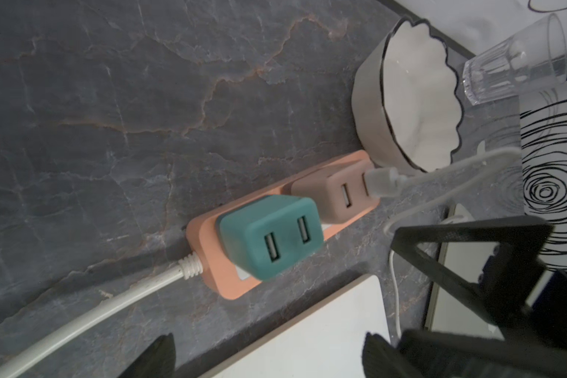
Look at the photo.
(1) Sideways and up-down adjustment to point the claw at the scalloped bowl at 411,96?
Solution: 6.6 in to the right / 2.5 in up
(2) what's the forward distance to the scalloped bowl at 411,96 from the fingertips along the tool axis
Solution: 9.7 in
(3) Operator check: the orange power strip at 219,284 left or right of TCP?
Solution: left
